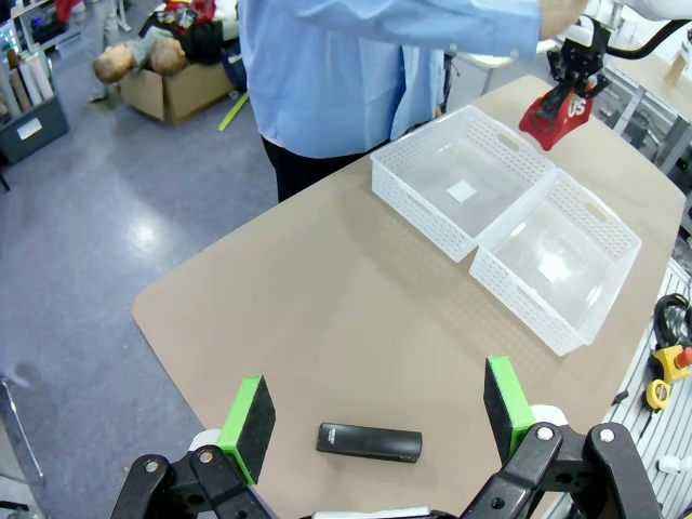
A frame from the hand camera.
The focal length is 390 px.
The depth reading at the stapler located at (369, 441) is 0.40 m.
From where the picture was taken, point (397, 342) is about 0.51 m away.
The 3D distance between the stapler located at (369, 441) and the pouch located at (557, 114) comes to 0.56 m.
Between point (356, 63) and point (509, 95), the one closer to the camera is point (356, 63).
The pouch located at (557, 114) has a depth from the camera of 0.54 m.
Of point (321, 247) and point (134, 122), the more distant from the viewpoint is point (134, 122).
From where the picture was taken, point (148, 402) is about 1.25 m away.
